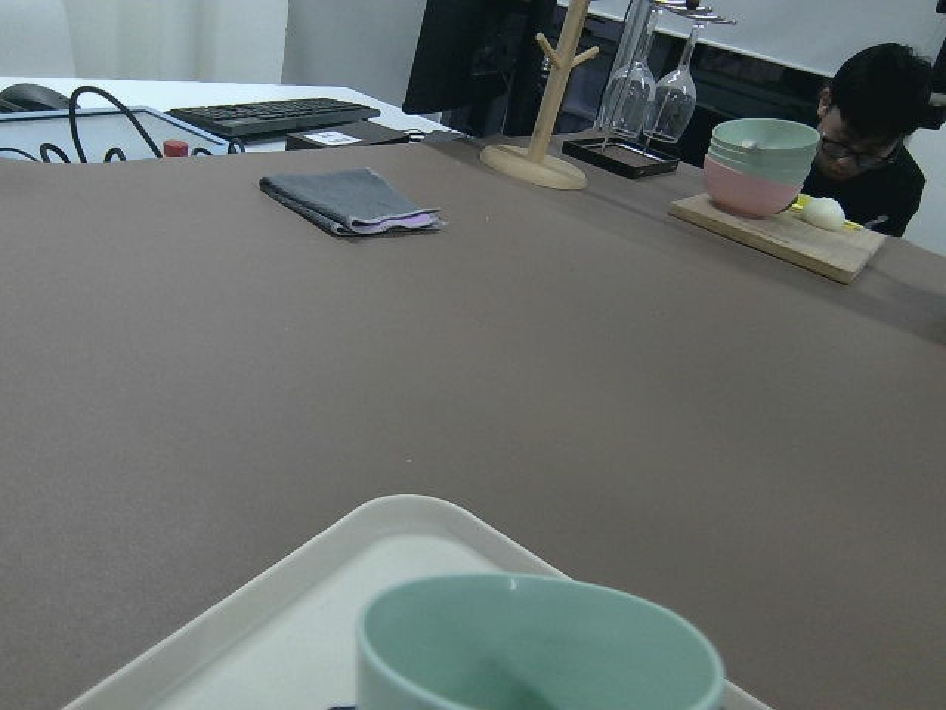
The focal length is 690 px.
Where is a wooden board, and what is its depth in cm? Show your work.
Pixel: (835, 255)
Edges: (668, 212), (868, 259)
Apparent size = sqrt((868 - 668)^2 + (259 - 212)^2) = 205 px
Real size: about 25.9 cm
Distance from the camera = focal length * real size / apparent size = 690 * 25.9 / 205 = 87.2 cm
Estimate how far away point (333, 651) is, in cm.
23.2
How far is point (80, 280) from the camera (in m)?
0.405
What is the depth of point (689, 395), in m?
0.463
